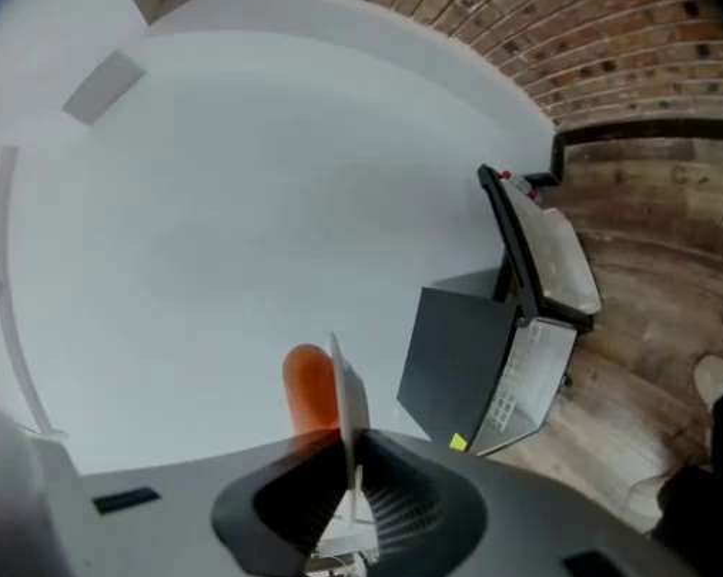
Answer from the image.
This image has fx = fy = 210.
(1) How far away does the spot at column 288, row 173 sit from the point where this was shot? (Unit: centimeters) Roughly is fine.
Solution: 53
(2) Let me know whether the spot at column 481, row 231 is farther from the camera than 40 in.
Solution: nope
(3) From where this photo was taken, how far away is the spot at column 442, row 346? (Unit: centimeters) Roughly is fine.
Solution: 56
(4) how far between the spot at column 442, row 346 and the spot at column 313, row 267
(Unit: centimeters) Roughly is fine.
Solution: 42
